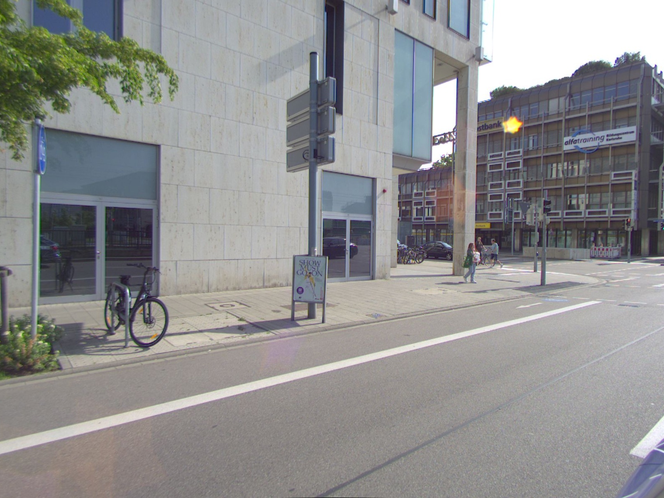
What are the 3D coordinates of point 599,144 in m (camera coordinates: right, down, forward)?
(30.57, -11.49, 46.69)

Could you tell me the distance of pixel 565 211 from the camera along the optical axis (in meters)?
49.8

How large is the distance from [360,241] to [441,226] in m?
55.5

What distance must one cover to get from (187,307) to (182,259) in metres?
2.06

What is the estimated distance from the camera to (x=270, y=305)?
9294 mm

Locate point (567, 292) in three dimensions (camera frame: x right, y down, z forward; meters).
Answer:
(7.60, 1.35, 13.23)

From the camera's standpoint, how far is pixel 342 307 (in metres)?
9.46

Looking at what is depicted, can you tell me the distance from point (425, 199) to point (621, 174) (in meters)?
28.6

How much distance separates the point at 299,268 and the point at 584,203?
58.7 metres

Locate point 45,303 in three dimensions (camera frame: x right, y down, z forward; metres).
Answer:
(-5.91, 1.09, 8.58)

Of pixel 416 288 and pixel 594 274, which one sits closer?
pixel 416 288

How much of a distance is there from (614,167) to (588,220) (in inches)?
241

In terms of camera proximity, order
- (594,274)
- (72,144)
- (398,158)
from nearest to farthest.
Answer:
(72,144) → (398,158) → (594,274)

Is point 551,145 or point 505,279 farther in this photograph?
point 551,145

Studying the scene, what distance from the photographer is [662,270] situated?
21606 millimetres

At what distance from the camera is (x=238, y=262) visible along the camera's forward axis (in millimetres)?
11397

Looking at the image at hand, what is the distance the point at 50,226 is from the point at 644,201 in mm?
53998

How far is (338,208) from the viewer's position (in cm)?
1379

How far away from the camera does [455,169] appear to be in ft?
63.1

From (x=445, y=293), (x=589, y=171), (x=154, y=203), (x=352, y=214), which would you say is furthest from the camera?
(x=589, y=171)

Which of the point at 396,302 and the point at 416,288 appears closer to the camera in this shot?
the point at 396,302

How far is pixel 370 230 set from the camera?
14627 millimetres

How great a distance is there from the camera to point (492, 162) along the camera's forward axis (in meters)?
58.0
